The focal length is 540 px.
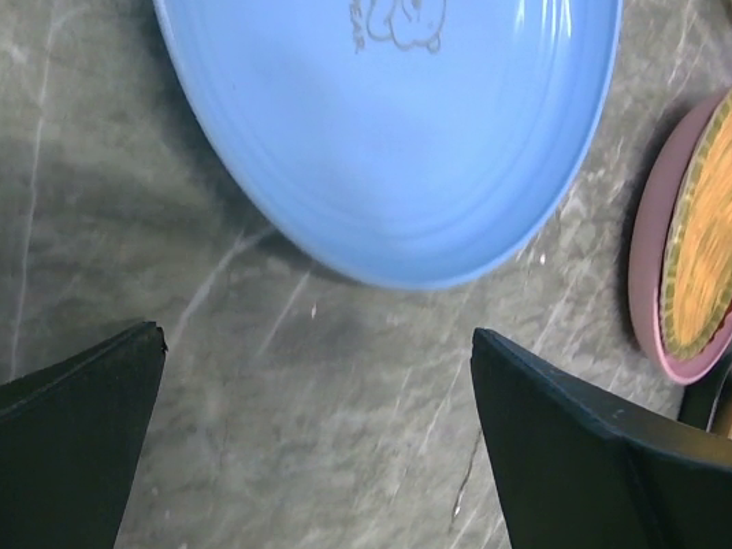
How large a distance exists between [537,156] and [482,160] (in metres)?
0.028

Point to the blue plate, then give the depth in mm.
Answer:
[381,95], 183 mm

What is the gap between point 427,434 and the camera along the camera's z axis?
245mm

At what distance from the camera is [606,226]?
0.317 metres

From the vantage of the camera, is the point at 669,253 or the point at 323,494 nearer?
the point at 323,494

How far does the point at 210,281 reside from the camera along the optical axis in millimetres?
161

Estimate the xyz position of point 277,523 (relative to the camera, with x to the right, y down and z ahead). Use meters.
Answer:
(-0.033, 0.093, 0.197)

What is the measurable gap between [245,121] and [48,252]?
6.3 centimetres

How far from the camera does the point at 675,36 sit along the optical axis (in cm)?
32.7

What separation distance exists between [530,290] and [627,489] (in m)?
0.214

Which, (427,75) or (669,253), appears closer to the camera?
(427,75)

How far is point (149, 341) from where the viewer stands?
0.443 feet

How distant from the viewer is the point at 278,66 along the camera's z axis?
6.11 inches

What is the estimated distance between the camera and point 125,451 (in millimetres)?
120

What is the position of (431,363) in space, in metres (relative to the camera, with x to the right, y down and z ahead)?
(0.029, 0.039, 0.237)

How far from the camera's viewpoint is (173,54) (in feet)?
0.373

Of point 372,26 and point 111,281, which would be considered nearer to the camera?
point 111,281

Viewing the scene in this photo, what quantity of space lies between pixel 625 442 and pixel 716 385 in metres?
0.451
